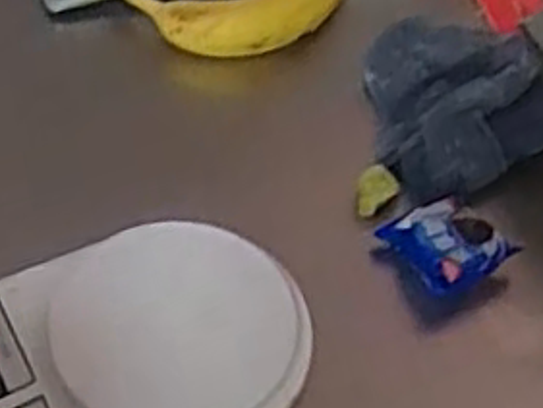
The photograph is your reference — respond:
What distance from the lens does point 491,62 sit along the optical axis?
79.7 centimetres

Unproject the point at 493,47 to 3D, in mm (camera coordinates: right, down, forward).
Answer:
(153, -108, 812)

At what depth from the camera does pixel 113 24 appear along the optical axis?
863 millimetres

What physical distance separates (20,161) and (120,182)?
78 mm

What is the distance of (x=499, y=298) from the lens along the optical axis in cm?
72.7

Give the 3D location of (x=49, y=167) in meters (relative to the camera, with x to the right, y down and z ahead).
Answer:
(-0.168, -0.028, 0.857)

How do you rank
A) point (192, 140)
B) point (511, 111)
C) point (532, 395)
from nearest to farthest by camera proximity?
point (532, 395), point (511, 111), point (192, 140)

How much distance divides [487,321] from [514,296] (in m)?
0.03

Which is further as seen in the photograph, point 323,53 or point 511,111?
point 323,53

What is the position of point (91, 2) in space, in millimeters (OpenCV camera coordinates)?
(-135, -150, 859)

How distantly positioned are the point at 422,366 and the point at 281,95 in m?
0.26

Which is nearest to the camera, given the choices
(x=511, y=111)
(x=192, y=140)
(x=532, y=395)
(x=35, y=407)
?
(x=35, y=407)

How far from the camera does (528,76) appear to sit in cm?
78.6

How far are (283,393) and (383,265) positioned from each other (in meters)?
0.14

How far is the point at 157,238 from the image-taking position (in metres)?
0.68

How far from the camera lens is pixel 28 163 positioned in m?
0.86

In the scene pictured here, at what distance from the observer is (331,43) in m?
0.89

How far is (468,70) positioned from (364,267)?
0.16 meters

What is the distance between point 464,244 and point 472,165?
81 mm

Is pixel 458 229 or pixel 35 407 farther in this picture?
pixel 458 229

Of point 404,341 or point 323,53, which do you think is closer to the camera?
point 404,341

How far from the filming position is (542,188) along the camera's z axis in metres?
0.79

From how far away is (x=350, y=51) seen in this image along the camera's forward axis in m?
0.89
